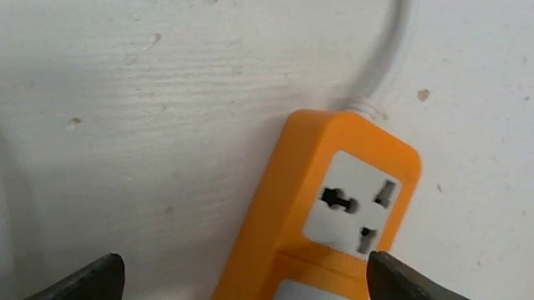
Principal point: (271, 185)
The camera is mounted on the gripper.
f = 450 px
Operator: Estimate the offset from the camera to the orange power strip in m, expressed along x forward, y left, z up.
Robot: (0.160, -0.025, 0.002)
